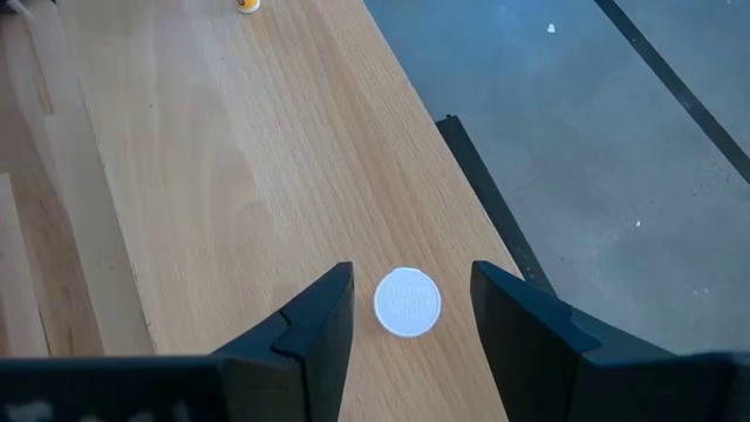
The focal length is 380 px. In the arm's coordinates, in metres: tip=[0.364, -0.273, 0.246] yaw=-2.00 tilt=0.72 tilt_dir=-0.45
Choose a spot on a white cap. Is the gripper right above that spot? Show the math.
White cap: pixel (407, 293)
Spot straight below the gripper: (409, 296)
Error right in the image ≈ 0.000 m
Error up in the image ≈ 0.001 m
Image right, in the arm's axes = (cos(yaw), sin(yaw)) = (cos(-2.00), sin(-2.00)) = (-0.416, -0.909)
Image up, in the arm's axes = (-sin(yaw), cos(yaw)) = (0.909, -0.416)
Move = error right · image right + error up · image up = 0.000 · (-0.416, -0.909) + 0.001 · (0.909, -0.416) = (0.001, 0.000) m
New position = tip + move = (0.364, -0.273) + (0.001, 0.000) = (0.365, -0.273) m
Distance to move = √(0.001² + 0.000²) = 0.001 m
Lined up (within 0.02 m)? 0.001 < 0.02, so yes
